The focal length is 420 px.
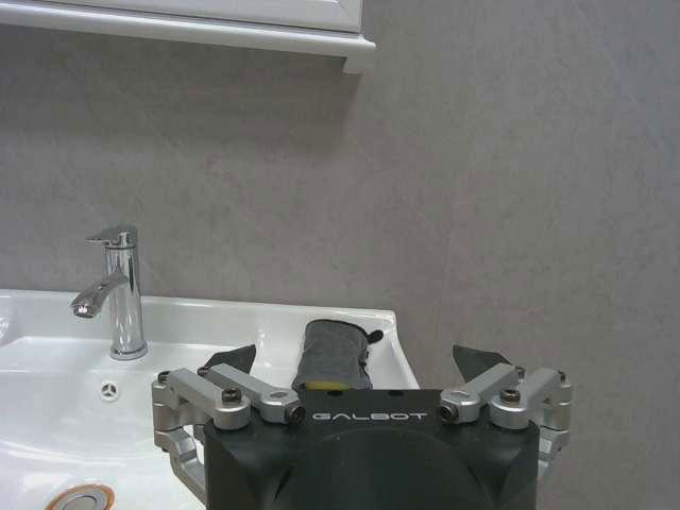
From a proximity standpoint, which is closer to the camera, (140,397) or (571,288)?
(140,397)

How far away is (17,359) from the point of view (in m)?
0.58

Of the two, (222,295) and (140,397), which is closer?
(140,397)

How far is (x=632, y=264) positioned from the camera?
707 mm

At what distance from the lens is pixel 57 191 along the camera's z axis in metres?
0.63

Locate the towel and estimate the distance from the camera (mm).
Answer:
(335, 360), 541 mm

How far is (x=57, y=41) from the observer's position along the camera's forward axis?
1.911 feet

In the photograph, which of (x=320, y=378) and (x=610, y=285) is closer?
(x=320, y=378)

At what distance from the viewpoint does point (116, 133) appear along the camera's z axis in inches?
24.13

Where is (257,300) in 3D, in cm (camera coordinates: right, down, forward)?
(-12.8, 6.8, 68.2)

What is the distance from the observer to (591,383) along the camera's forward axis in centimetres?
75.2

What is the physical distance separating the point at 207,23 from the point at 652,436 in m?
1.02

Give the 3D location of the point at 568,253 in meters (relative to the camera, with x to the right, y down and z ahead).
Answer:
(0.395, -0.009, 0.698)

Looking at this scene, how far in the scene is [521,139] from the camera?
65.4cm

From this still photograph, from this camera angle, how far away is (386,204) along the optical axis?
0.66m

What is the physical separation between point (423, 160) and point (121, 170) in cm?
46.4

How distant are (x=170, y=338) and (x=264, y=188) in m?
0.28

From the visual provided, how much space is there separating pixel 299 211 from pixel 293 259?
3.07 inches
